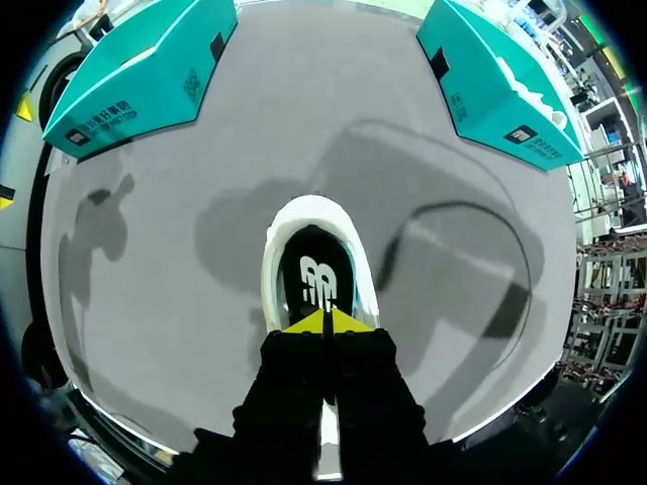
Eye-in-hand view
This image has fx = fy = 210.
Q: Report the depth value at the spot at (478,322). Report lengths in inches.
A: It's roughly 10.0in from the lens.
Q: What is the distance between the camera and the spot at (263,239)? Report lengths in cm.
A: Roughly 23.0cm from the viewpoint.
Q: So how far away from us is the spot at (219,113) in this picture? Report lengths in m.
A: Around 0.238m.
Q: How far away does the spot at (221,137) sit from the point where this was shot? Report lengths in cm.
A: It's 23.5cm away.
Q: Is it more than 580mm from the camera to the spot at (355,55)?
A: No
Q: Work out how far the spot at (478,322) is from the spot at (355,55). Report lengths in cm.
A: approx 48.3cm
